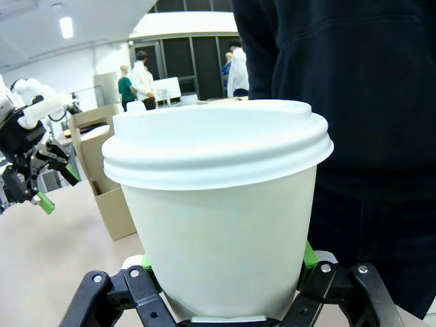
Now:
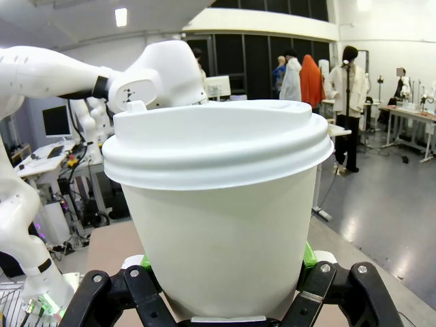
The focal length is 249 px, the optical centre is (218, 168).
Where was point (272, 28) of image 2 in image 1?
[219, 28]
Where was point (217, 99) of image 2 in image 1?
[167, 101]
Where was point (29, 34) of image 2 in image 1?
out of view
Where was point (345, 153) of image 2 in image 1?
hidden
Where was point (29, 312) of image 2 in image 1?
out of view
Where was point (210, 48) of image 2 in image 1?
[159, 54]
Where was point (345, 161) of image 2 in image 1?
hidden
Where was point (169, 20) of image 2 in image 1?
[115, 27]
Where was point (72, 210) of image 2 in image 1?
hidden
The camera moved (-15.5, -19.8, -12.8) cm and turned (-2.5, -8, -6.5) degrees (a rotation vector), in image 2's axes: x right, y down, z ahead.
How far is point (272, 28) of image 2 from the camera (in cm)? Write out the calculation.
Same point in image 1: (219, 28)
Lens distortion: too large to triangulate
Depth ≈ 593.0 cm
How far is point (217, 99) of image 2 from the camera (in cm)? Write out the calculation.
Same point in image 1: (167, 101)
Lens distortion: small
Corrected for the turn = (167, 101) rotated by (2.5, 8, 6.5) degrees = (210, 87)
Parallax in y = 87 - 99 = -12 px
Pixels from centre = 87 - 168 = -81 px
Depth = (focal length · move down - pixels from centre · move ahead) / parallax = (249 · (-19.8) - (-81) · (-12.8)) / (-12) = (-4930.2 - 1036.8) / (-12) = -5967 / (-12) = 497.2 cm
